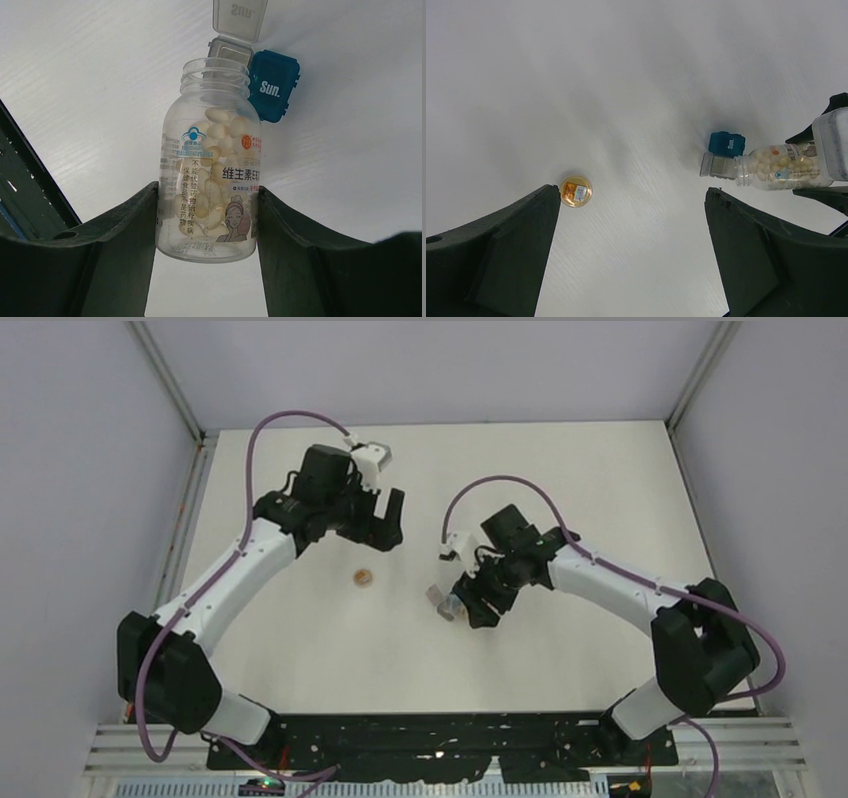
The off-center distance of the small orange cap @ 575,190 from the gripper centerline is 2.7 inches left.
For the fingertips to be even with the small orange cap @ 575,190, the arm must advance 3.4 inches.
